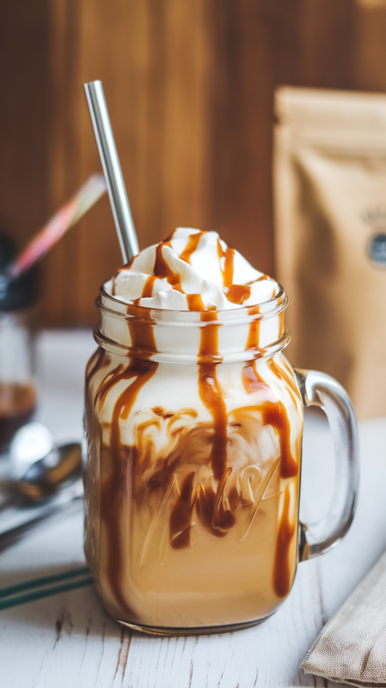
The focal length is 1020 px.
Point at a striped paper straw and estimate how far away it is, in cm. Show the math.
Location: (60, 224)
Endpoints: (9, 276), (104, 178)
Apparent size = √((104 − 9)² + (276 − 178)²) = 136 px
Actual size ≈ 7.6 cm
Depth = focal length × actual size ÷ apparent size = 1020 × 7.6 ÷ 136 = 57.0 cm
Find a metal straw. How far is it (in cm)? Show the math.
Location: (111, 171)
Endpoints: (90, 81), (130, 258)
Apparent size = √((130 − 90)² + (258 − 81)²) = 181 px
Actual size ≈ 7.4 cm
Depth = focal length × actual size ÷ apparent size = 1020 × 7.4 ÷ 181 = 41.7 cm
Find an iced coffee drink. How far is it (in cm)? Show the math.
Location: (193, 440)
Endpoints: (190, 231), (193, 630)
Apparent size = √((193 − 190)² + (630 − 231)²) = 399 px
Actual size ≈ 14.4 cm
Depth = focal length × actual size ÷ apparent size = 1020 × 14.4 ÷ 399 = 36.8 cm
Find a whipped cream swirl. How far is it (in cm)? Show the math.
Location: (192, 275)
Endpoints: (117, 273), (276, 282)
Apparent size = √((276 − 117)² + (282 − 273)²) = 159 px
Actual size ≈ 5.9 cm
Depth = focal length × actual size ÷ apparent size = 1020 × 5.9 ÷ 159 = 37.8 cm
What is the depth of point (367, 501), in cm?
48.7
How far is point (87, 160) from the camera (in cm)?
78.2
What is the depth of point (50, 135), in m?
0.775
